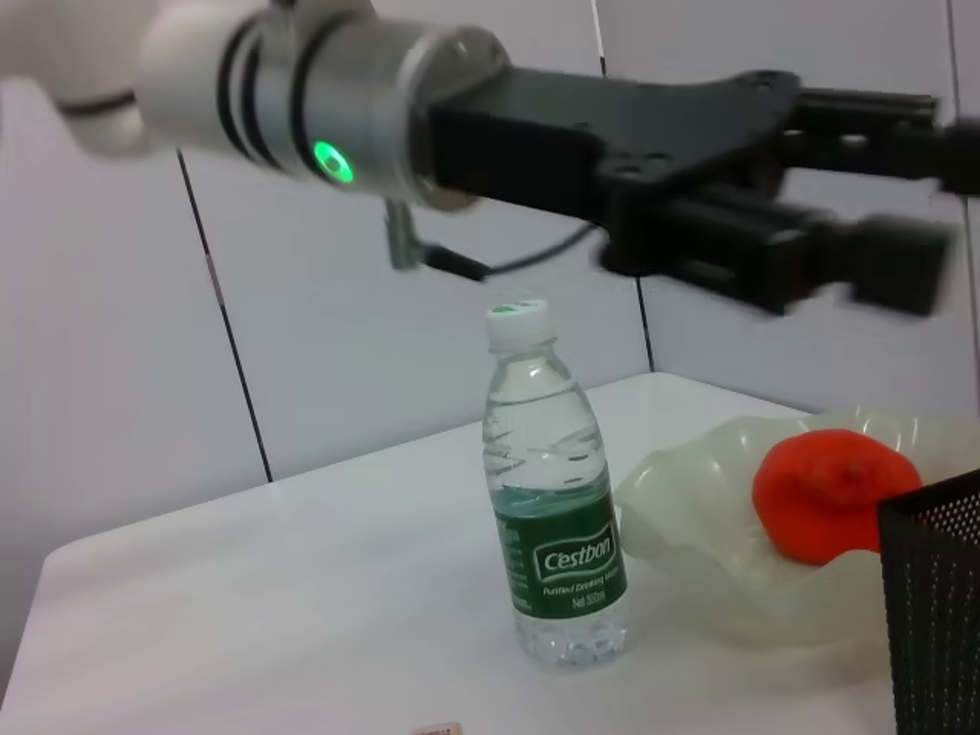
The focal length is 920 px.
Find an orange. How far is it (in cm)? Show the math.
Location: (836, 476)
Edges: (786, 558), (866, 435)
Apparent size = sqrt((866 - 786)**2 + (558 - 435)**2) = 147 px
Actual size ~ 8.0 cm
Depth = focal length * actual size / apparent size = 920 * 8.0 / 147 = 50.1 cm
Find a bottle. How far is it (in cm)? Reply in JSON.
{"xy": [555, 529], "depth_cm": 43.8}
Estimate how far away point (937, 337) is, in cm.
62.0
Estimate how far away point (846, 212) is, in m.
0.67
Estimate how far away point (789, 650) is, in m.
0.44
